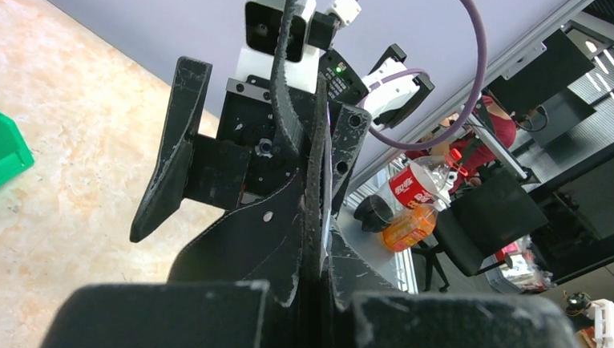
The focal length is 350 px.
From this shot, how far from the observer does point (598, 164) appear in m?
3.986

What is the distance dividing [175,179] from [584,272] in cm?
498.7

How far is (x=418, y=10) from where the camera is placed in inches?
28.93

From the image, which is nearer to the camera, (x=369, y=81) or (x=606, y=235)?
(x=369, y=81)

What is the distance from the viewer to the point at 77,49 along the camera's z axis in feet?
2.325

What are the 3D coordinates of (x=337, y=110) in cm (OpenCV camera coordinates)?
(2.0, -4.3, 23.5)

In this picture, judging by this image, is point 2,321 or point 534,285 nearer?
point 2,321

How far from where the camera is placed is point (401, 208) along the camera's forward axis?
981 millimetres

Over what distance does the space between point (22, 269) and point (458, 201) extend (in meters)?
2.892

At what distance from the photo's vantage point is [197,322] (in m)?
0.032

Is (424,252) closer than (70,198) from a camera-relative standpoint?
No

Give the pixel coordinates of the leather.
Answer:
[252, 240]

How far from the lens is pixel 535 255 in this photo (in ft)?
12.719

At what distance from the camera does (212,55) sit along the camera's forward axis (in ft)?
2.762

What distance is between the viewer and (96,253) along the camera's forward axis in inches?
19.54

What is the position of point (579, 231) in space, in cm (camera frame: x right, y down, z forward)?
(325.2, 68.4, 399.2)

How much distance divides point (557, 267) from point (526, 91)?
13.675 ft

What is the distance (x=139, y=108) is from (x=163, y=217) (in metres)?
0.589
